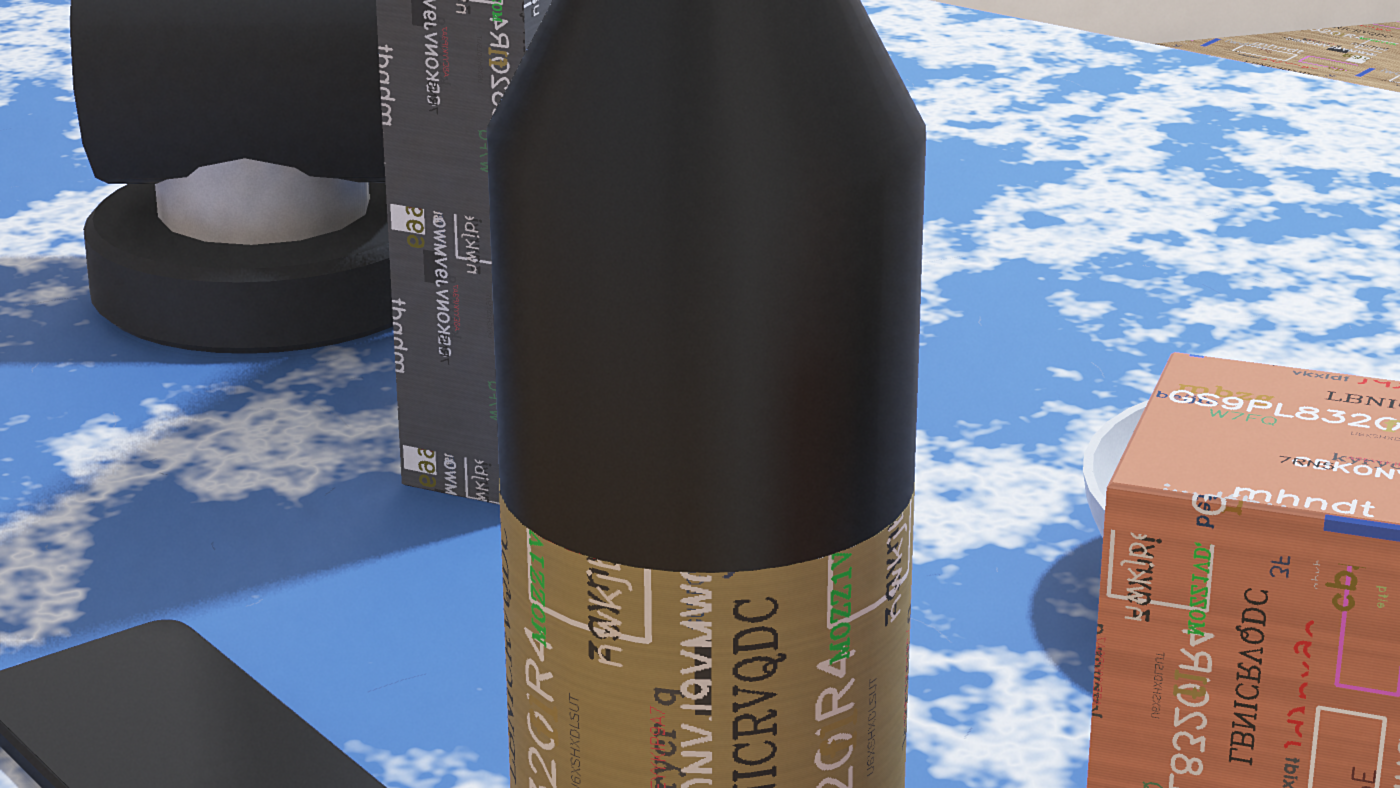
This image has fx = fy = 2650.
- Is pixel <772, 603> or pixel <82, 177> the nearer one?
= pixel <772, 603>
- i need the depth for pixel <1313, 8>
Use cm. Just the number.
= 386.1
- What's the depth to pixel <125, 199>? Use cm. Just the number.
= 107.8
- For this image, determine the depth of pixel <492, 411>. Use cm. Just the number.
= 88.5
